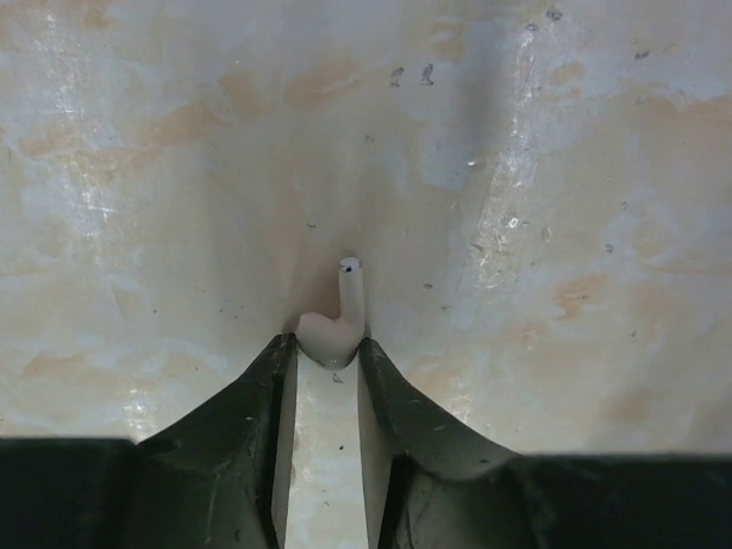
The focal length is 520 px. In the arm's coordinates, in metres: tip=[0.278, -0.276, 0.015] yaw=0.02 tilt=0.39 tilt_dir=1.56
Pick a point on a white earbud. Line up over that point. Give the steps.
White earbud: pixel (327, 336)
Spot straight below the gripper: (323, 351)
Gap right in the picture ≈ 0.001 m
Gap up in the picture ≈ 0.006 m
Picture right, in the arm's axes = (cos(yaw), sin(yaw)) = (cos(0.02), sin(0.02)) = (1.000, 0.020)
Picture up, in the arm's axes = (-sin(yaw), cos(yaw)) = (-0.020, 1.000)
Move = gap right × picture right + gap up × picture up = 0.001 × (1.000, 0.020) + 0.006 × (-0.020, 1.000) = (0.001, 0.006) m
New position = tip + move = (0.278, -0.276) + (0.001, 0.006) = (0.279, -0.270) m
Distance to move = √(0.001² + 0.006²) = 0.006 m
Lined up before moving (within 0.02 m)? 0.006 < 0.02, so yes
